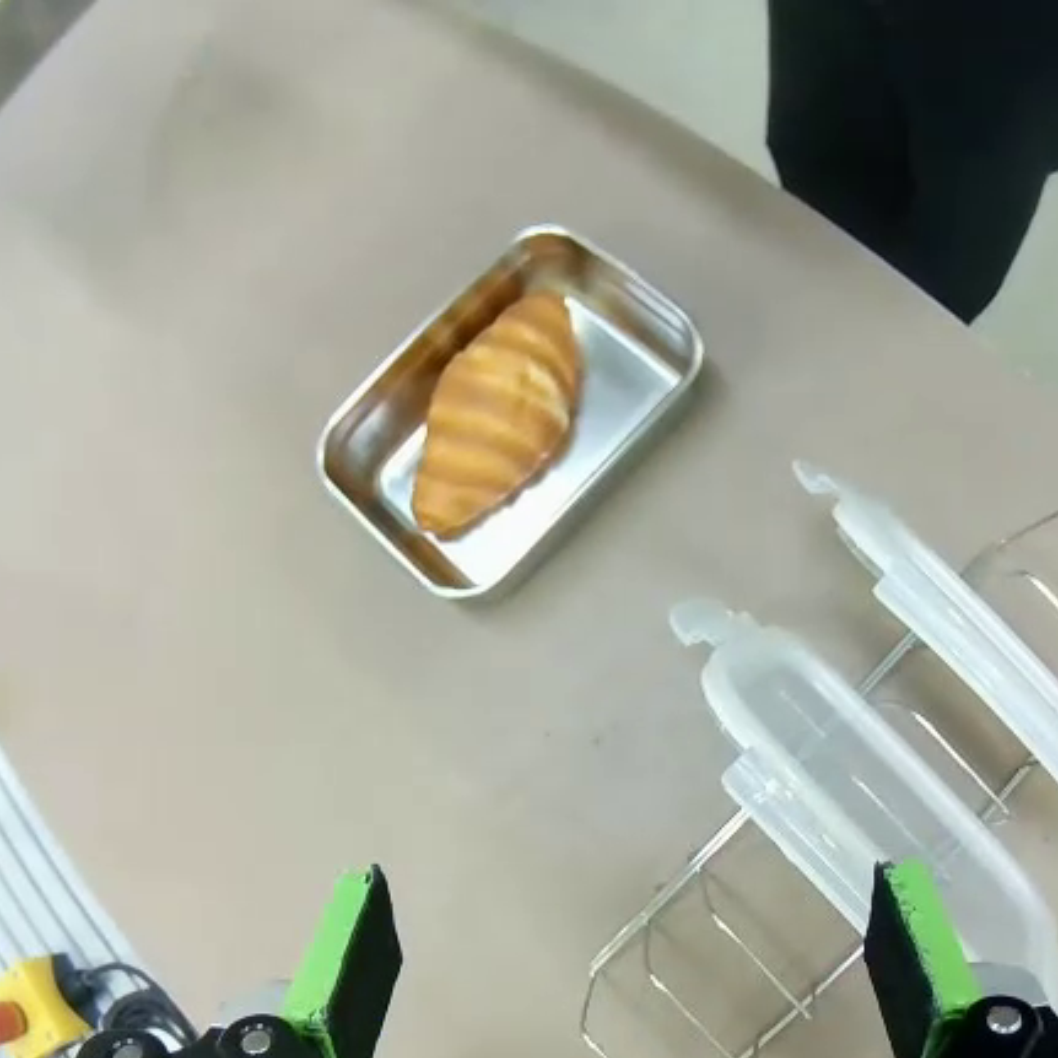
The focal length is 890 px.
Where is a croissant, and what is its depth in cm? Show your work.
Pixel: (506, 398)
Endpoints: (413, 498), (573, 338)
Span in the image = sqrt((573 - 413)^2 + (498 - 338)^2) = 226 px
Real span: about 12.0 cm
Depth = focal length * real span / span in the image = 890 * 12.0 / 226 = 47.3 cm
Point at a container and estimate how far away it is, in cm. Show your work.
Pixel: (644, 349)
Endpoints: (383, 544), (636, 277)
Span in the image = sqrt((636 - 383)^2 + (544 - 277)^2) = 368 px
Real span: about 19.3 cm
Depth = focal length * real span / span in the image = 890 * 19.3 / 368 = 46.7 cm
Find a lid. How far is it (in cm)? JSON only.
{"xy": [796, 786], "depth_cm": 26.7}
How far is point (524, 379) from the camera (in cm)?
44.1
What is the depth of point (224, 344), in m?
0.528
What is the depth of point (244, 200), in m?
0.548
